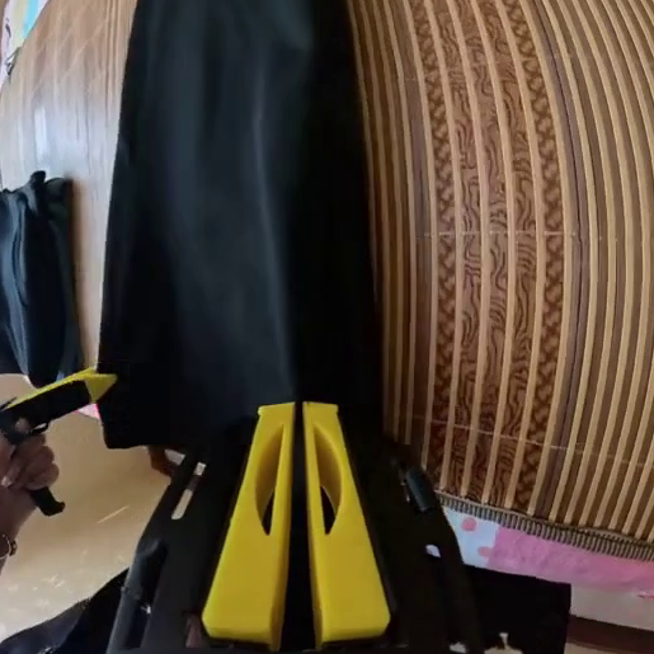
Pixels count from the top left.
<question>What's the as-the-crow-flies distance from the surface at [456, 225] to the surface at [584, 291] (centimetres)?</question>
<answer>Straight line: 7.4 centimetres.</answer>
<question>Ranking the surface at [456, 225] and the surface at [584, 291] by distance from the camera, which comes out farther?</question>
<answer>The surface at [456, 225] sits farther back.</answer>
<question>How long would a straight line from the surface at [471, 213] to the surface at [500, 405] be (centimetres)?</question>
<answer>The distance is about 10.5 centimetres.</answer>
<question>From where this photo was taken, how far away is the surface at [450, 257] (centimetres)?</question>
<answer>Depth: 19.2 centimetres.</answer>
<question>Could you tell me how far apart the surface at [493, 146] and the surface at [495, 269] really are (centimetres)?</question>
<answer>I'd say 6.6 centimetres.</answer>
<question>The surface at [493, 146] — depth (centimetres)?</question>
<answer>The surface at [493, 146] sits about 16.9 centimetres away.</answer>
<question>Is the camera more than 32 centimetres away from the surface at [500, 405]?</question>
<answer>no</answer>
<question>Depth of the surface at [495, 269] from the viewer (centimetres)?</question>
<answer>That's 17.9 centimetres.</answer>
